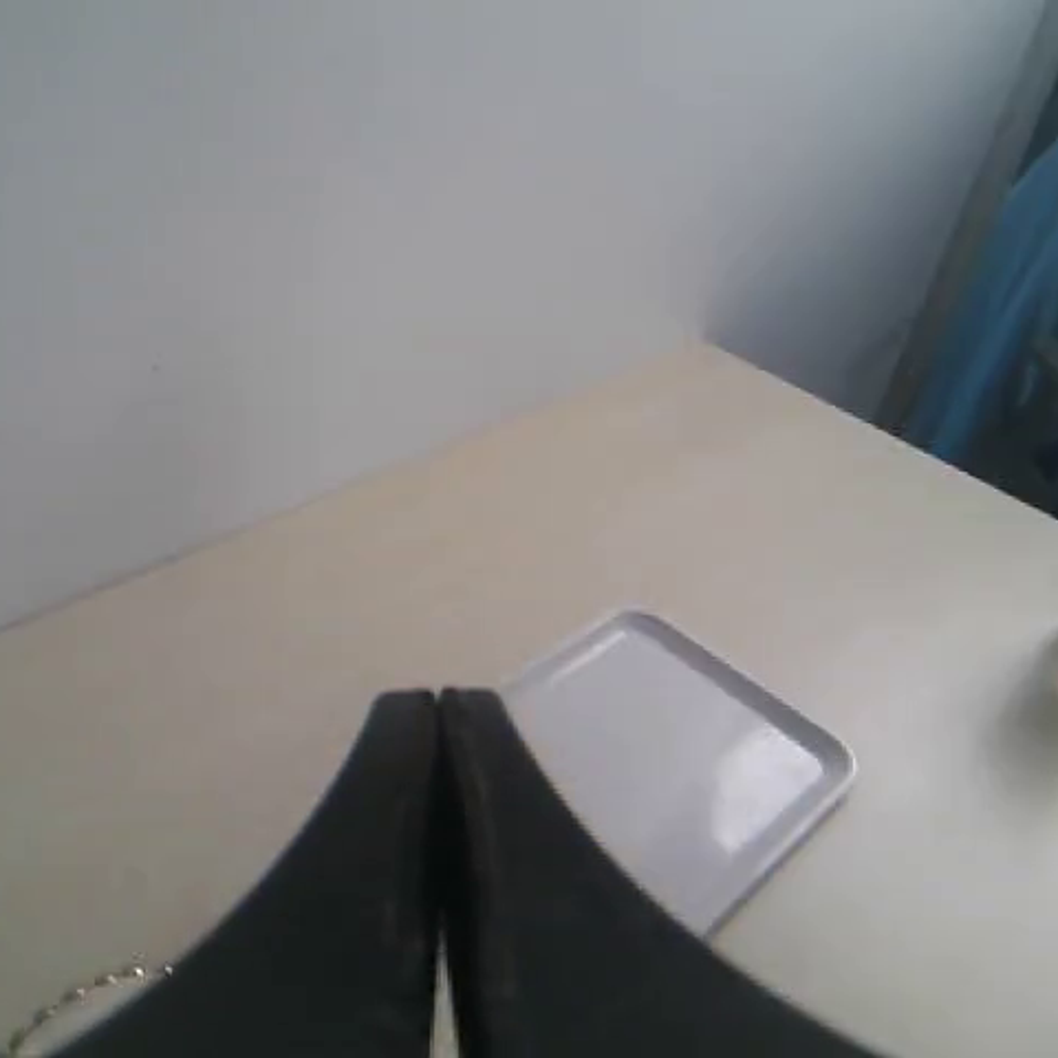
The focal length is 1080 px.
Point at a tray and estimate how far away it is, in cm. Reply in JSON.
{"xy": [691, 772], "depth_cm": 67.5}
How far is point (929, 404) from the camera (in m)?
1.562
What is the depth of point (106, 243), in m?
0.628
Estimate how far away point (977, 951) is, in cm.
59.3
